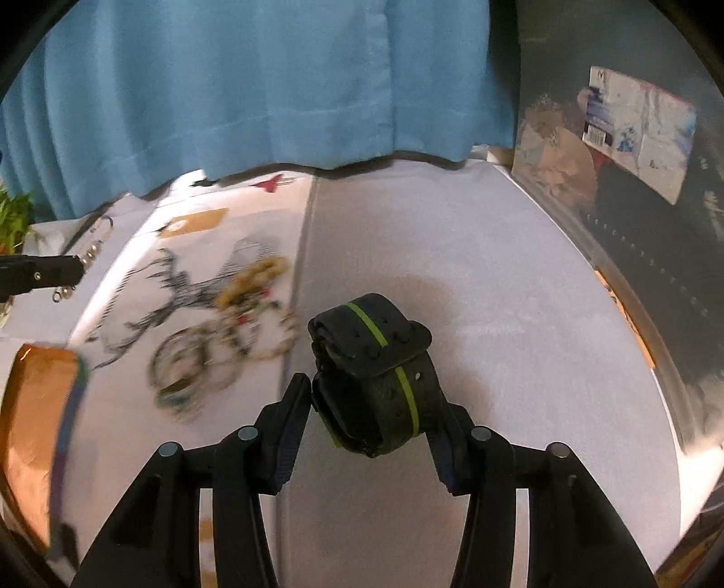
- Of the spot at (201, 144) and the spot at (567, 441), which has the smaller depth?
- The spot at (567, 441)
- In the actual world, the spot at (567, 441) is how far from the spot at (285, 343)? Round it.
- Around 0.23 m
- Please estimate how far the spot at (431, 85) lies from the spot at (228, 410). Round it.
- Around 0.49 m
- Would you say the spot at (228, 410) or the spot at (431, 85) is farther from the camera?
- The spot at (431, 85)
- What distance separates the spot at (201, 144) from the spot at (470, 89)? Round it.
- Around 0.43 m
